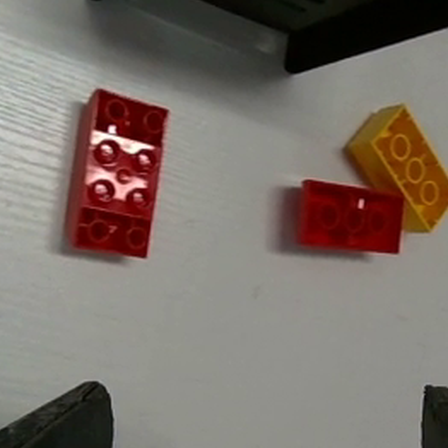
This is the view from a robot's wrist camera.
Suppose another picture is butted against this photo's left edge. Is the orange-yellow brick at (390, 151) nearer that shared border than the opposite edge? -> no
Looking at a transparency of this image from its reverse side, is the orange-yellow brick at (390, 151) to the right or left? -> left
